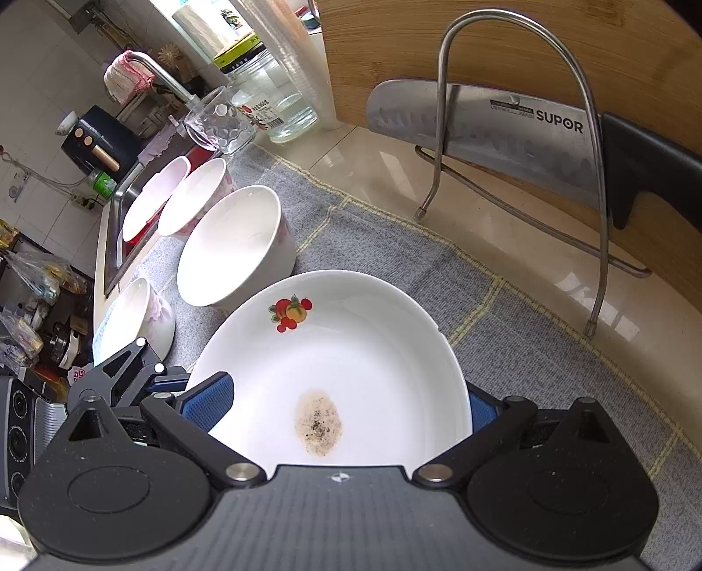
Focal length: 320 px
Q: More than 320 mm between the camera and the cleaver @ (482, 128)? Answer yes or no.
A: No.
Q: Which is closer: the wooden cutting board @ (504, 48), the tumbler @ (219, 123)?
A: wooden cutting board
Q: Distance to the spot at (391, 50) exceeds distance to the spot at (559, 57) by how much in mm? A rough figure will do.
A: 75
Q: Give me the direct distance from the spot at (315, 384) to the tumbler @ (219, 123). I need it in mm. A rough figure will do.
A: 421
